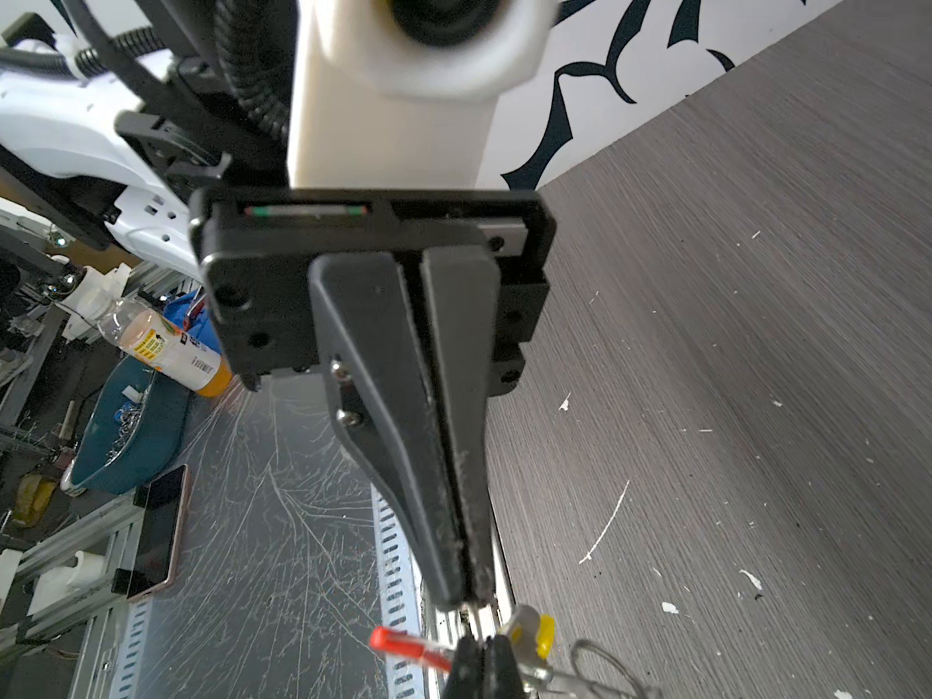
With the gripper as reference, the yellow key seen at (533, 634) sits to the right.
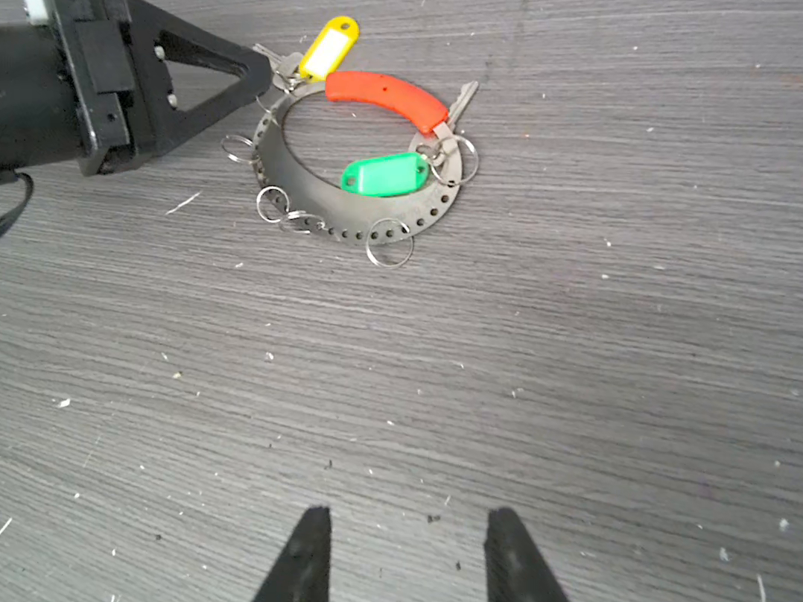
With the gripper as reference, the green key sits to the left.
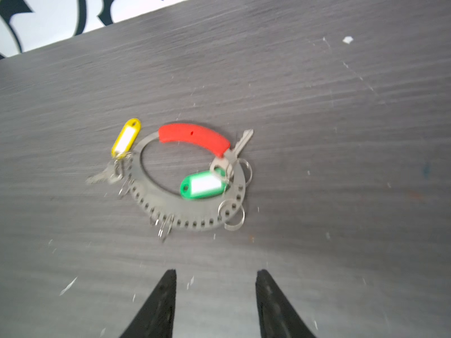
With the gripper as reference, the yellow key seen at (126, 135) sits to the left.
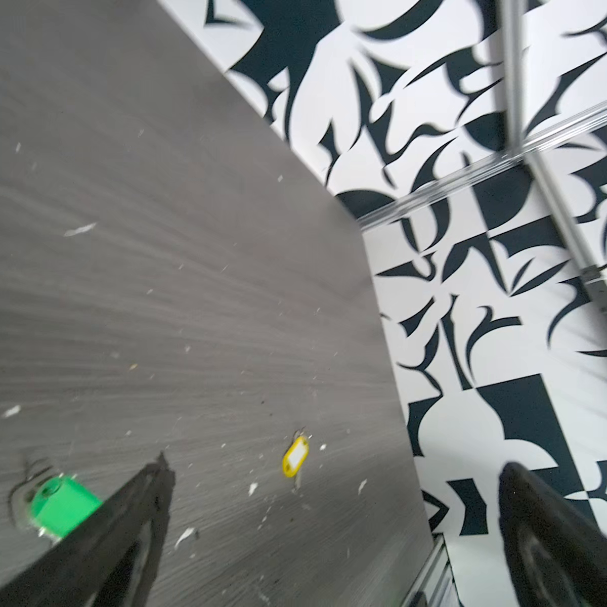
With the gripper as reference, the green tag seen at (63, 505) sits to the left.
